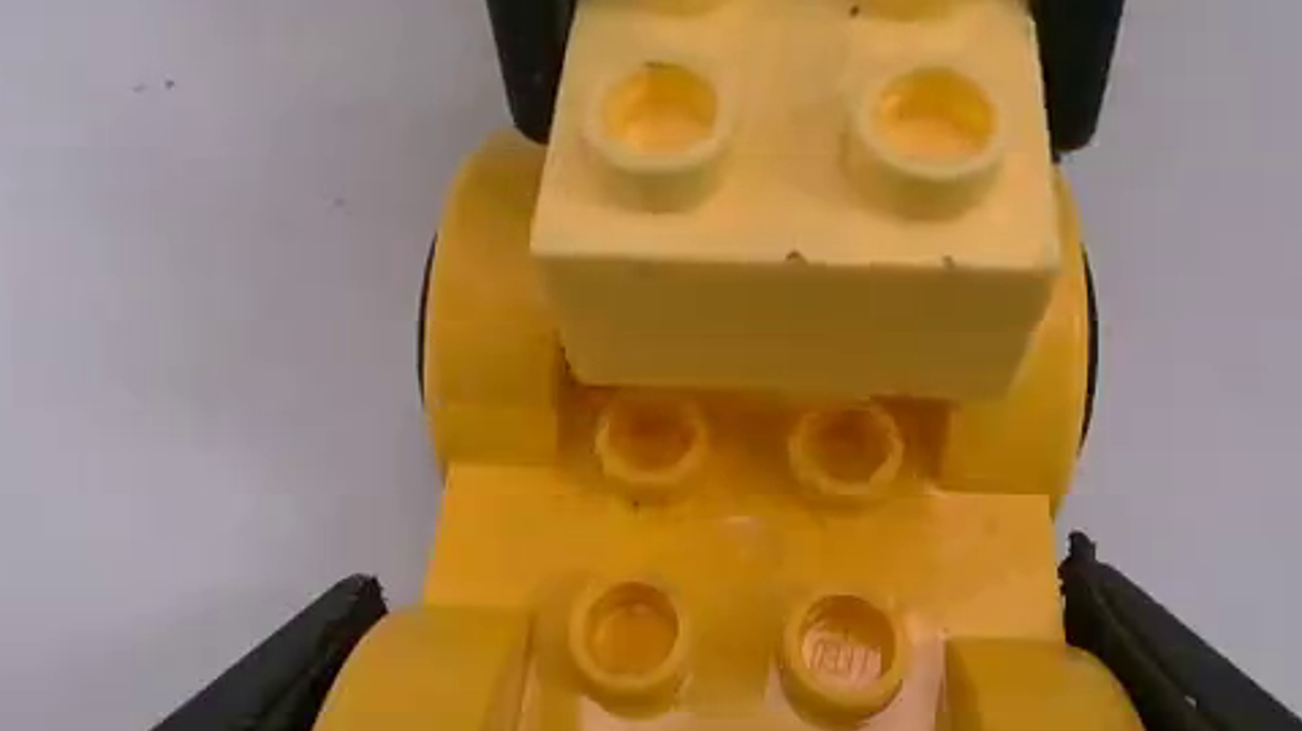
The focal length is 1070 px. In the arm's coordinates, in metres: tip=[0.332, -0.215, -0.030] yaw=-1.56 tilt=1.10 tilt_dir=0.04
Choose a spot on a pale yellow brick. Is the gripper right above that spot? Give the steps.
Pale yellow brick: pixel (792, 31)
Where the gripper would land: (724, 629)
Gap right in the image ~ 0.007 m
Gap up in the image ~ 0.028 m
Image right, in the arm's axes = (cos(yaw), sin(yaw)) = (cos(-1.56), sin(-1.56)) = (0.011, -1.000)
Image up, in the arm's axes = (-sin(yaw), cos(yaw)) = (1.000, 0.011)
Move = gap right * image right + gap up * image up = 0.007 * (0.011, -1.000) + 0.028 * (1.000, 0.011) = (0.028, -0.007) m
Goal = tip + move = (0.332, -0.215) + (0.028, -0.007) = (0.360, -0.222) m
Distance to move = sqrt(0.028**2 + (-0.007)**2) = 0.029 m
Lined up (within 0.02 m)? 0.029 >= 0.02, so no
